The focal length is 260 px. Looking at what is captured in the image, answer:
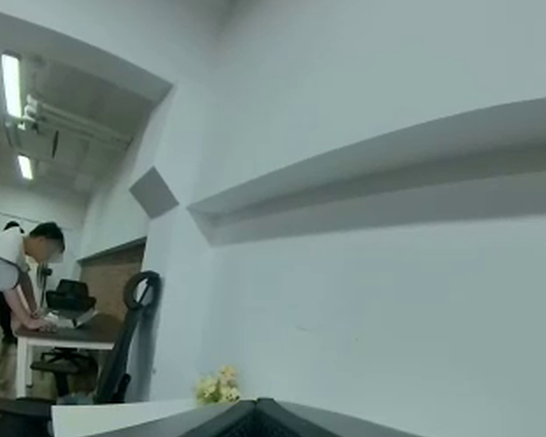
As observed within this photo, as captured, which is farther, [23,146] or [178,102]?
[23,146]

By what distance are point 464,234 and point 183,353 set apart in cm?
108.3

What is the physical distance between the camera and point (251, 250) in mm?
989

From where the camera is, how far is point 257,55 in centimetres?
110.1

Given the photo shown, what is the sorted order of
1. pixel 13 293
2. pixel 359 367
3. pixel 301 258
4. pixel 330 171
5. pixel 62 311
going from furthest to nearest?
1. pixel 62 311
2. pixel 13 293
3. pixel 301 258
4. pixel 330 171
5. pixel 359 367

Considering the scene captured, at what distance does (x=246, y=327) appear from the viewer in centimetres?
87.4

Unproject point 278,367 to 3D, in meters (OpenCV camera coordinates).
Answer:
(0.021, 0.453, 0.726)

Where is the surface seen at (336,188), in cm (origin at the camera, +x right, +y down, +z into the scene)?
(19.0, -9.2, 80.6)

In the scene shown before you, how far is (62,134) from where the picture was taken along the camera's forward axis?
3117 mm

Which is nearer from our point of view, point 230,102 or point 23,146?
point 230,102

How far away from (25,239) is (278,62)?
6.078 feet

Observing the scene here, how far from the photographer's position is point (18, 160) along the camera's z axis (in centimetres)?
361.4

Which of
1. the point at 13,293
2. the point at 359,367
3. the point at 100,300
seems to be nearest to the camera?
the point at 359,367

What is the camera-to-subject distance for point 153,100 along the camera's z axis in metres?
1.406

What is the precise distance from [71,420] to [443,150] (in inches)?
42.11

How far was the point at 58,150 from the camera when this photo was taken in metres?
3.517

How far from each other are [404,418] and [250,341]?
54.5 cm

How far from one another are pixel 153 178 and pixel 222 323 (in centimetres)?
70.6

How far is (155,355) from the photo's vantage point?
3.011ft

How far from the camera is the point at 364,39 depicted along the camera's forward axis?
676mm

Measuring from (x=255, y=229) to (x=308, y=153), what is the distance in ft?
1.340

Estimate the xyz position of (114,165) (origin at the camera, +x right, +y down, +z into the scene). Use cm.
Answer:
(-218.2, -80.6, 340.7)

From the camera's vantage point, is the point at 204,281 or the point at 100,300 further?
the point at 100,300
